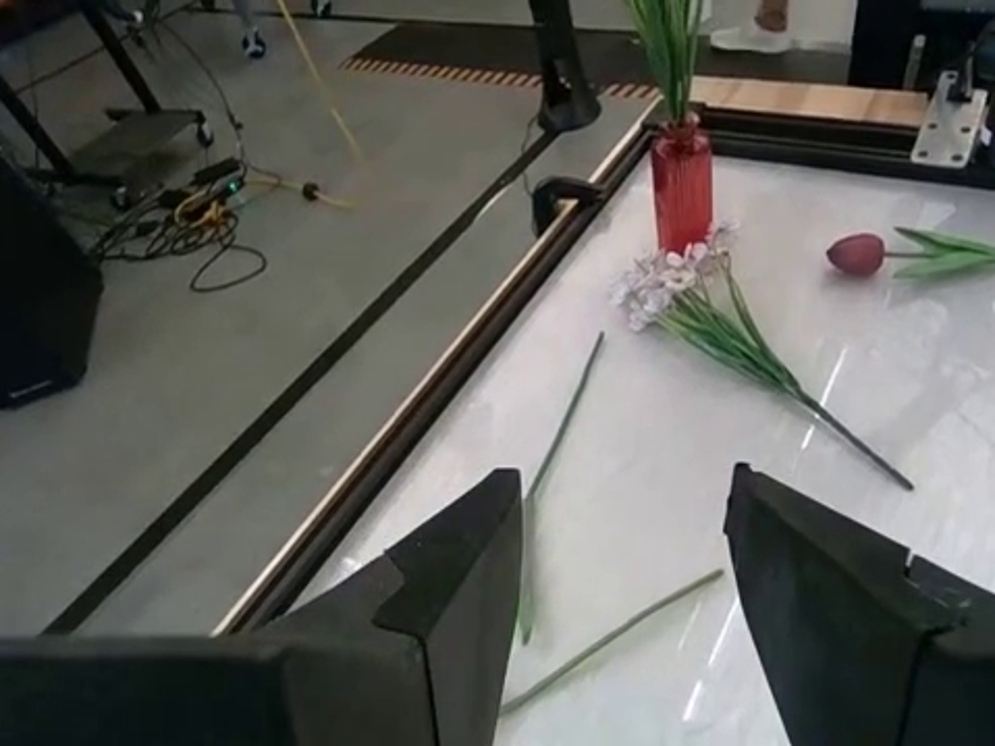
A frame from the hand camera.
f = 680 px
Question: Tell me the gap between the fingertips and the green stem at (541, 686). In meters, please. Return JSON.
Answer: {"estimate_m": 0.34}

